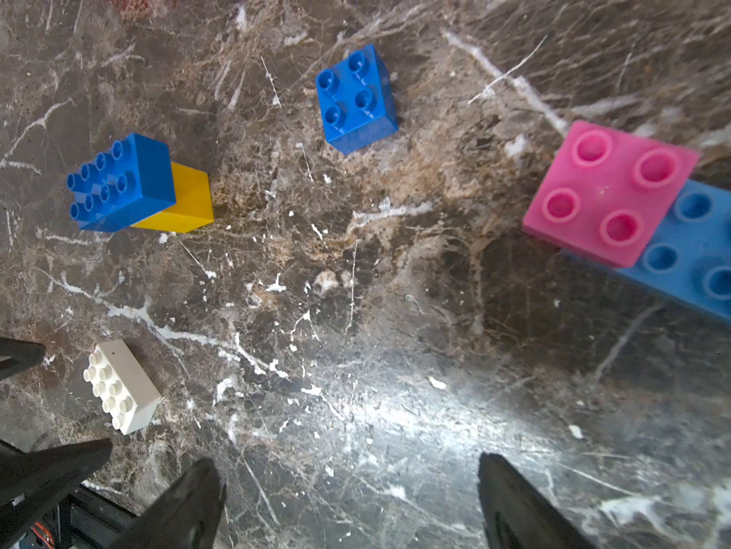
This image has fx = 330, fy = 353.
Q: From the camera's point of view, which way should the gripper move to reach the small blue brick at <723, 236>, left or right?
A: right
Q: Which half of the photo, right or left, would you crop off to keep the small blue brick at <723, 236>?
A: left
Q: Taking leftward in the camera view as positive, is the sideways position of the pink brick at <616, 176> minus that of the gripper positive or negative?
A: negative
